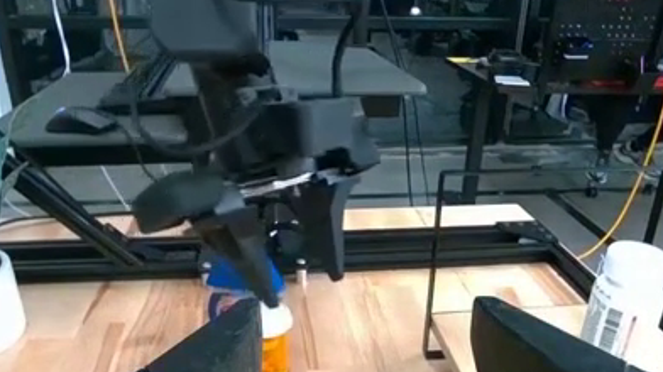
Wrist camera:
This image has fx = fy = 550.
Suppose the robot wants the white cap near [638, 264] to leave its view as fast as possible. Should it rotate the camera left or right?
Left
From which side should air be blown at the white bottle near [626, 301] to move it toward the photo's middle, left or right?
Right
Which side edge of the image is the white bottle near [626, 301] close to, left or right?
Right
